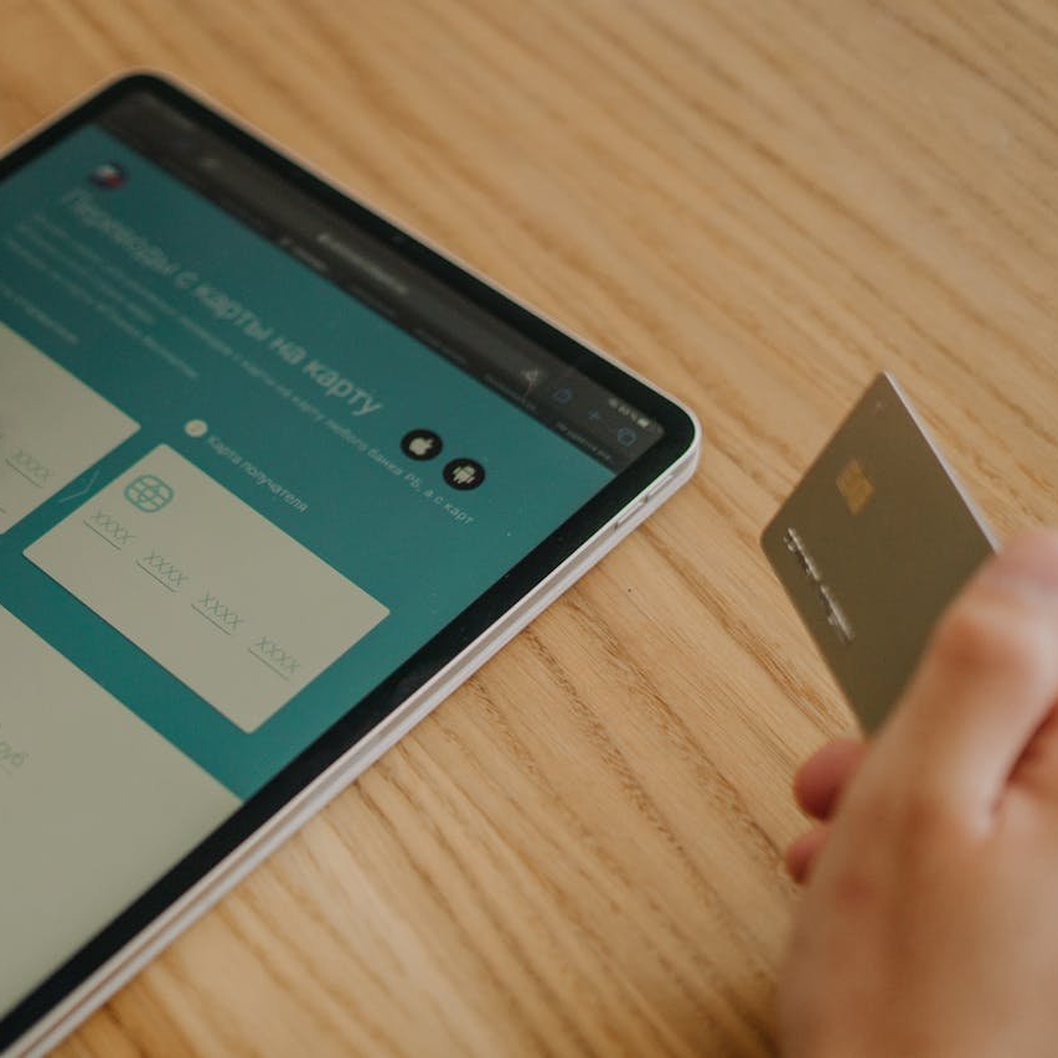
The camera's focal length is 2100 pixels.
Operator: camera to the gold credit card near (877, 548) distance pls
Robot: 16.3in.
